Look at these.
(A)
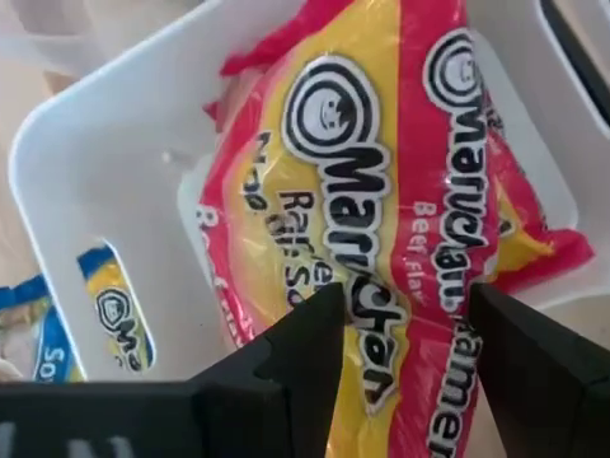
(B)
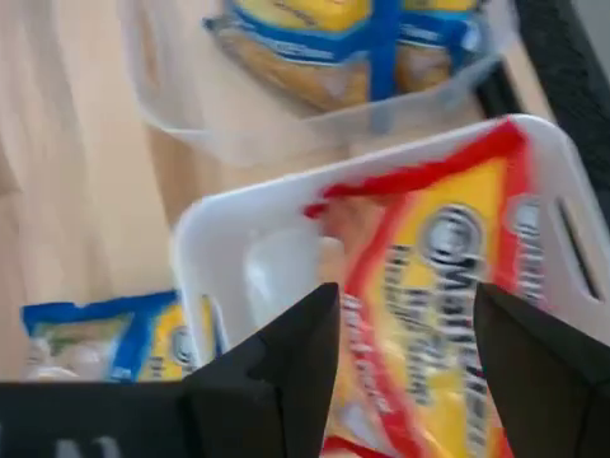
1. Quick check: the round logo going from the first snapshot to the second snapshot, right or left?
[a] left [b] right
b
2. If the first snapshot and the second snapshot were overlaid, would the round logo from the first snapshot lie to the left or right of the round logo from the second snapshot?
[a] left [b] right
a
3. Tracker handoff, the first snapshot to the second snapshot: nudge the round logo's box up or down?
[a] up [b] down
b
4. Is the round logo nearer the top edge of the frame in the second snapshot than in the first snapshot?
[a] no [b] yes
a
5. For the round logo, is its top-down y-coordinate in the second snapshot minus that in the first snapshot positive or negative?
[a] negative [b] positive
b
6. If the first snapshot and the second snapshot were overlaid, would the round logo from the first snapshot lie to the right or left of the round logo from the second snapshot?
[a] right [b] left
b
